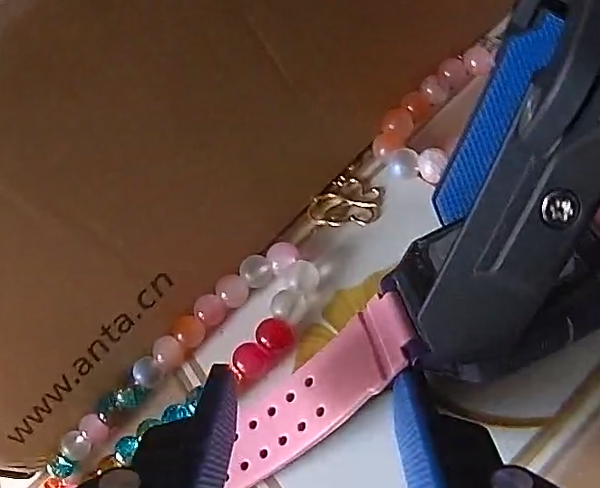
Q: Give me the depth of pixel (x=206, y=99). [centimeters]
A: Approximately 16.9 cm.
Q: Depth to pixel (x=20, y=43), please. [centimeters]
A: Approximately 13.1 cm.
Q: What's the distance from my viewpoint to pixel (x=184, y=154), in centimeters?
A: Approximately 17.3 cm.
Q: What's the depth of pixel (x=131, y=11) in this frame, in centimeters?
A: Approximately 14.3 cm.
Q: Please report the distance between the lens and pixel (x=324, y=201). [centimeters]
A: Approximately 19.9 cm.
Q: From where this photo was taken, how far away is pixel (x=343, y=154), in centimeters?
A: Approximately 20.1 cm.
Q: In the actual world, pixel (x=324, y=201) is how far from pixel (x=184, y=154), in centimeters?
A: Approximately 5.4 cm.
